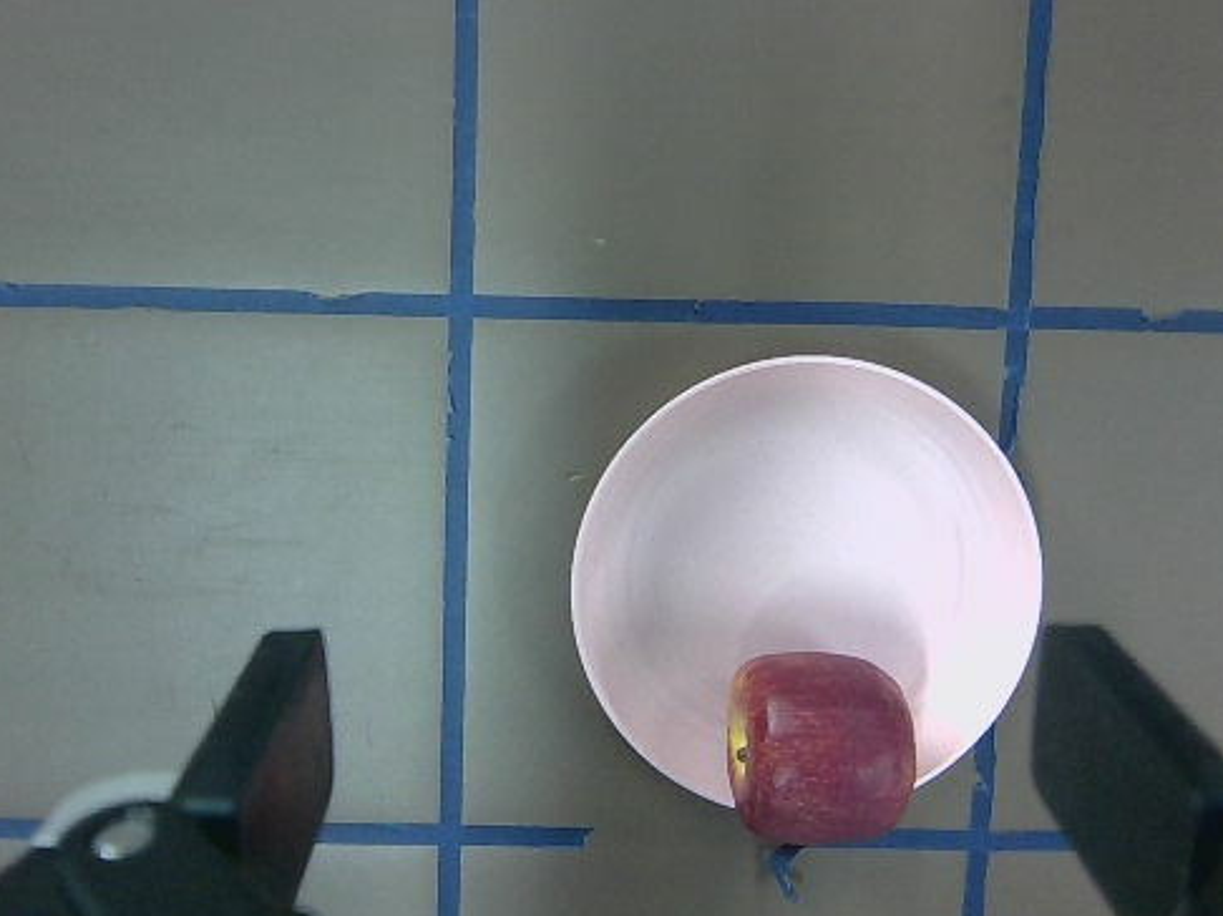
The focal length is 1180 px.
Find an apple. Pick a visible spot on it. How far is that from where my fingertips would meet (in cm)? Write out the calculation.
Where the fingertips would meet: at (678, 661), depth ≈ 15.9 cm
Apple: at (821, 731), depth ≈ 44.9 cm
Ahead = object depth - fingertip depth = 44.9 - 15.9 = 29.0 cm
Right of the fingertips ≈ 7.5 cm
Down from the fingertips ≈ 9.7 cm
Distance = sqrt(ahead^2 + right^2 + down^2) = sqrt(29.0^2 + 7.5^2 + 9.7^2) = 31.5 cm
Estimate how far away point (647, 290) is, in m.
0.503
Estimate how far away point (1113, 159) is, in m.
0.501
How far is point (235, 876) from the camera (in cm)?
9.2
